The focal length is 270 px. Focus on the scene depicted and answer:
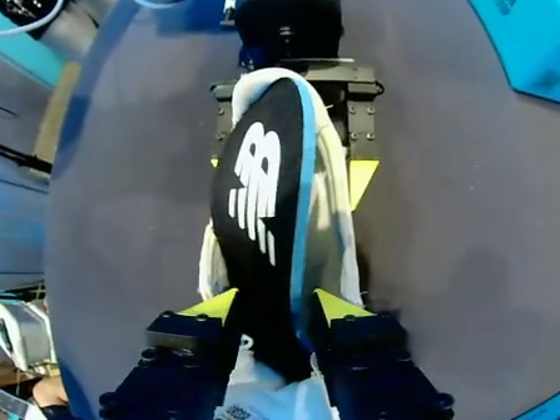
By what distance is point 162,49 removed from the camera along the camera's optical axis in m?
0.28

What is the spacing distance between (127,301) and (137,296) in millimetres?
18

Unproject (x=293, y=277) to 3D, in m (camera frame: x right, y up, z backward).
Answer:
(0.005, -0.026, -0.098)

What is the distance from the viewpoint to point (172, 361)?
71 millimetres

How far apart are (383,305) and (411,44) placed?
0.887 ft

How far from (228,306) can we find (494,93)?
1.066 feet

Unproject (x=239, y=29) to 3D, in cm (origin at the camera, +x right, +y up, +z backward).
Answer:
(-2.6, 11.5, -13.9)

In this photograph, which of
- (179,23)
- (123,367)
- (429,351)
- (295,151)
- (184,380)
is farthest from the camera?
(179,23)

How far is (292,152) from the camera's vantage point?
94 millimetres

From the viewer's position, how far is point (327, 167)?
140 millimetres

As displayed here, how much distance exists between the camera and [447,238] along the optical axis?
198mm

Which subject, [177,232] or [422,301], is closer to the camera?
[422,301]

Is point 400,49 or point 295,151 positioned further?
point 400,49

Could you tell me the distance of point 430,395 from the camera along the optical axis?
0.164ft

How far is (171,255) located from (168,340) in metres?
0.18

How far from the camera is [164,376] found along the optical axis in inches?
2.49

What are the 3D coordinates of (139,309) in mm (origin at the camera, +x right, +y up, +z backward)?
(-148, -107, -238)

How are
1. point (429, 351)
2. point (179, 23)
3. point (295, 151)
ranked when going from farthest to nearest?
1. point (179, 23)
2. point (429, 351)
3. point (295, 151)

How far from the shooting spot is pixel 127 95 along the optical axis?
0.28m

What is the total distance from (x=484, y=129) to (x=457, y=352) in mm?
220

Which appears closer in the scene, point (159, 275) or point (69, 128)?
point (159, 275)

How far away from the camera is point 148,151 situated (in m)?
0.26

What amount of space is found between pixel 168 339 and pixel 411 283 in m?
0.19
